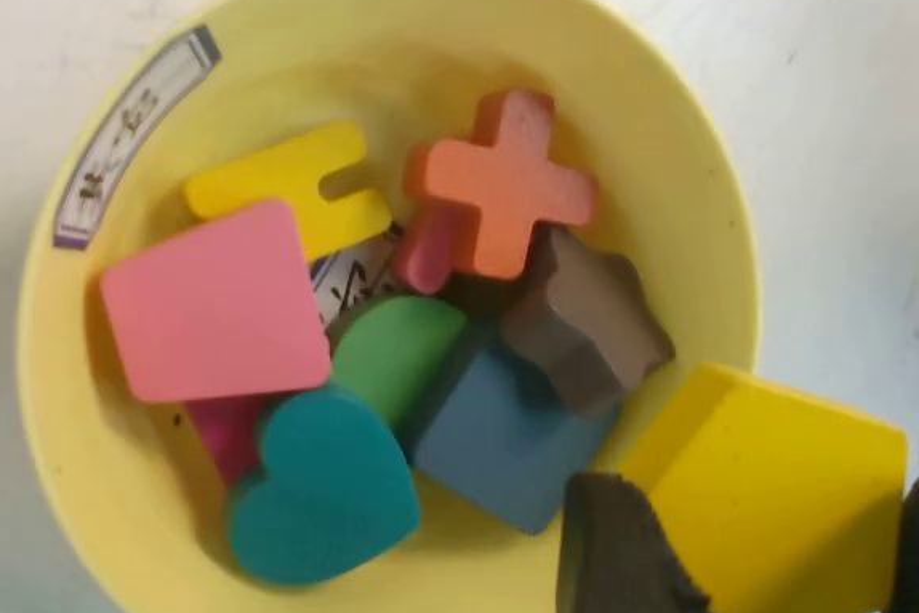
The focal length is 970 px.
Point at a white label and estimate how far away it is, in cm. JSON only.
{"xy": [136, 130], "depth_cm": 14.9}
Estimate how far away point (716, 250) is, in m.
0.17
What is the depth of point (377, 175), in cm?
18.5
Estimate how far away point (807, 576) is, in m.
0.12
